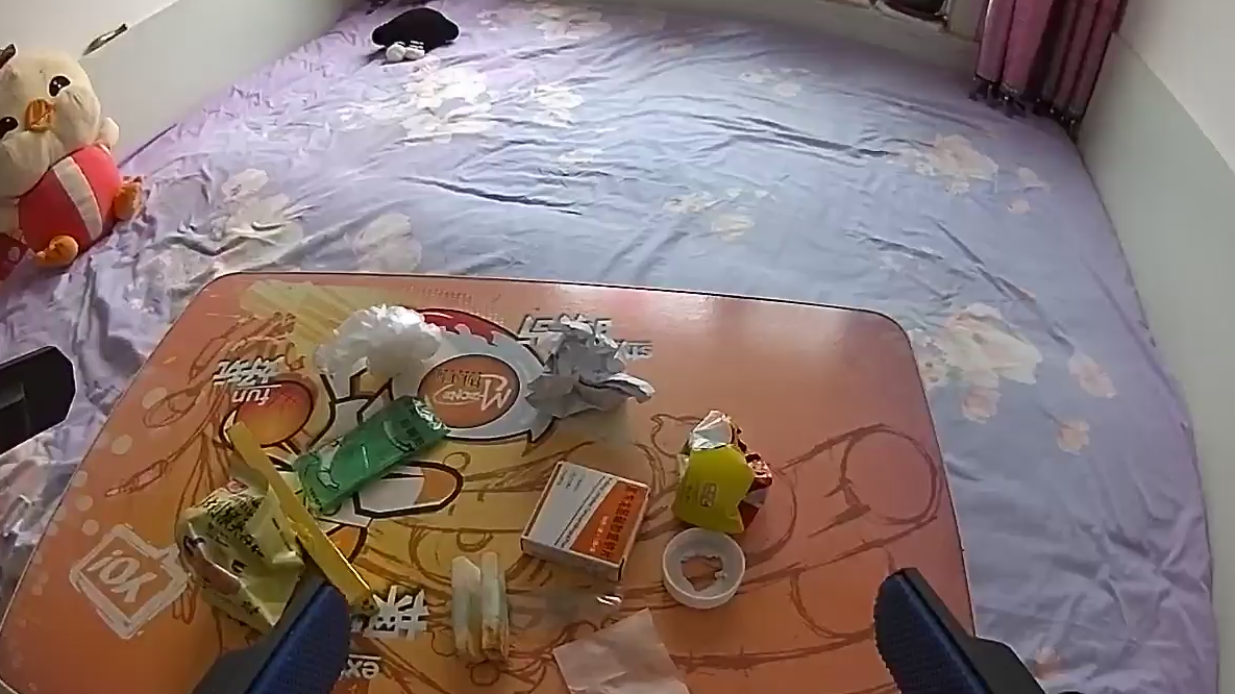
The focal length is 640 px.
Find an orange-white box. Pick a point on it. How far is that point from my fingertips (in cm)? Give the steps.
Where the fingertips would meet: pixel (623, 577), depth ~ 12.9 cm
Orange-white box: pixel (587, 515), depth ~ 30.9 cm
Ahead = object depth - fingertip depth = 30.9 - 12.9 = 18.0 cm
Right of the fingertips ~ -1.6 cm
Down from the fingertips ~ 1.9 cm
Straight-line distance = sqrt(ahead**2 + right**2 + down**2) = sqrt(18.0**2 + (-1.6)**2 + 1.9**2) = 18.2 cm
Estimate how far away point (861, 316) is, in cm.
43.9
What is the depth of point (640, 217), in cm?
95.7
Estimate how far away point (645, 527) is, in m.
0.324
